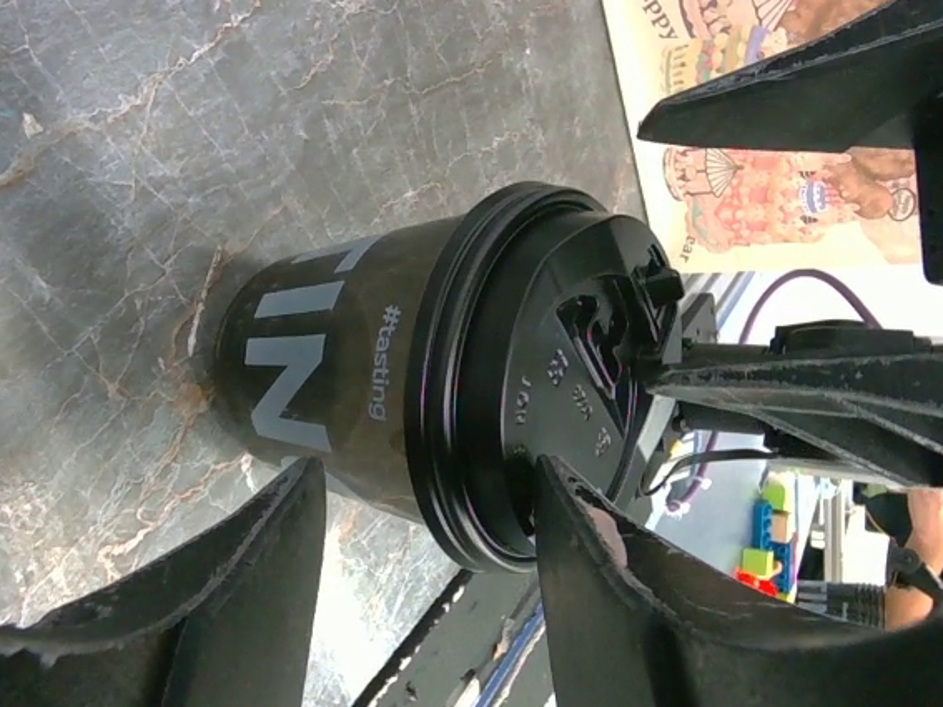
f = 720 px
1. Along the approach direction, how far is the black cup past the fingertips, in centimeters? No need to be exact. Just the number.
1
